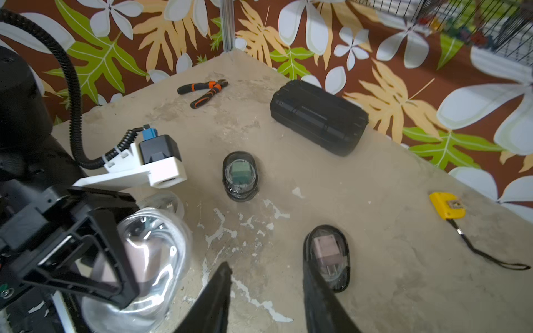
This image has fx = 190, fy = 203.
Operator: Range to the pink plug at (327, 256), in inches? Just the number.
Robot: 12.8
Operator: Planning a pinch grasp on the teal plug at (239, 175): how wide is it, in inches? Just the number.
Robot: 1.8
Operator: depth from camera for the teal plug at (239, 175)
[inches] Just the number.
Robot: 15.7
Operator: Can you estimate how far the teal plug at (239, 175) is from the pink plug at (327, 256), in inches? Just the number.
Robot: 8.7
